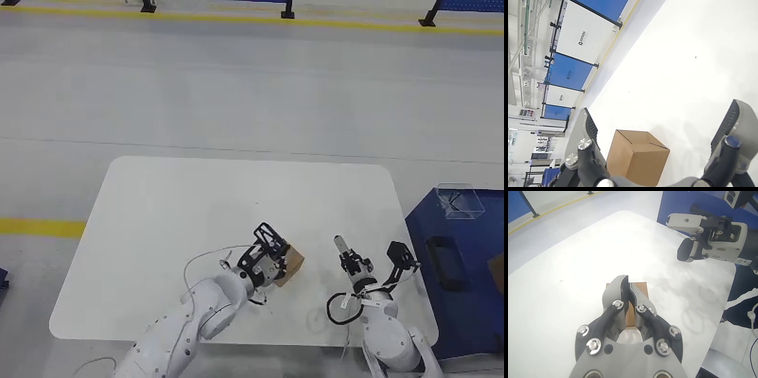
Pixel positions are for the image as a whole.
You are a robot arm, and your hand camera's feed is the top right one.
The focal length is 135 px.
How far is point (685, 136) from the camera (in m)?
0.235
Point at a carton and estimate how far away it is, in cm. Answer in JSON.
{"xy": [637, 156], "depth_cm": 21.7}
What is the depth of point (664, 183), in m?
0.246
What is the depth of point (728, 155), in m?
0.072
